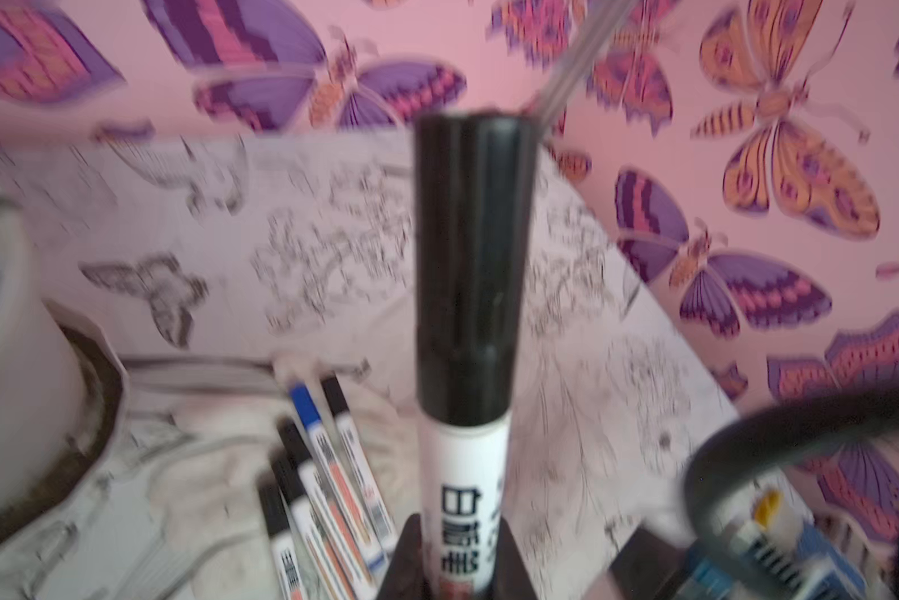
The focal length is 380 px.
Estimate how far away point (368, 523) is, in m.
0.28
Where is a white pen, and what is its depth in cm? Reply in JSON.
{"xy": [383, 525], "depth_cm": 28.2}
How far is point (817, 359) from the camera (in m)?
0.50
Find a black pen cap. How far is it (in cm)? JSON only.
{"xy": [293, 440], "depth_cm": 28.4}
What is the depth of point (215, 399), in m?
0.28
